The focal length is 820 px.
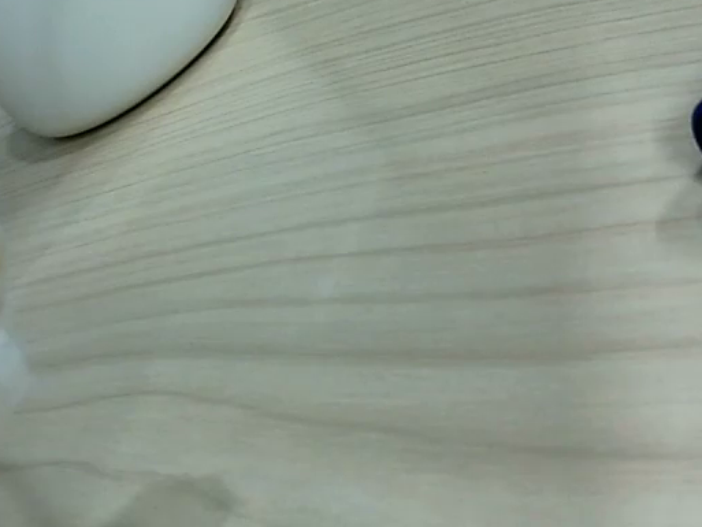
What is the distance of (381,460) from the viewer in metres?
0.09

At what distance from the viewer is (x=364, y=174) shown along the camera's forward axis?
0.393 ft

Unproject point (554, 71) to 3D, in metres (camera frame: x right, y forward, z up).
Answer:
(0.029, 0.110, 0.027)

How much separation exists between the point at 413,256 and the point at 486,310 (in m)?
0.01

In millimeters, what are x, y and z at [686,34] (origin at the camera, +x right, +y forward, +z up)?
(46, 100, 32)

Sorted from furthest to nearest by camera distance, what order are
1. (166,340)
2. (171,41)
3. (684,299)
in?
(171,41) → (166,340) → (684,299)

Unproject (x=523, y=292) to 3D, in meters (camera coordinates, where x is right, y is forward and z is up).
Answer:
(0.020, 0.092, -0.003)

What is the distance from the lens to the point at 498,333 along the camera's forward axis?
9.1 centimetres

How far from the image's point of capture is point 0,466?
123mm

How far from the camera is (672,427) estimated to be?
0.07 metres

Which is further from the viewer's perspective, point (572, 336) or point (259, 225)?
point (259, 225)

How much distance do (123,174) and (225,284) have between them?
0.170 ft

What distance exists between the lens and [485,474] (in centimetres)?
8.1

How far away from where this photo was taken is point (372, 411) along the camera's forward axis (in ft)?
0.31

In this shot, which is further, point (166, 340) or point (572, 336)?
point (166, 340)

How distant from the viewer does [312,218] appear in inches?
4.73

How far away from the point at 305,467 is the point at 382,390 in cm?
1.3

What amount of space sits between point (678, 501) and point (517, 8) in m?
0.08

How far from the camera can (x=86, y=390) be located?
4.82 inches

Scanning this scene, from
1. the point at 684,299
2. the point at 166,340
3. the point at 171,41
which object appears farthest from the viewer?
the point at 171,41

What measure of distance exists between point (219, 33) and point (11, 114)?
53 mm

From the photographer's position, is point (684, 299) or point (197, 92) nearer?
point (684, 299)

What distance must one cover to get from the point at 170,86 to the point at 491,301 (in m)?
0.11
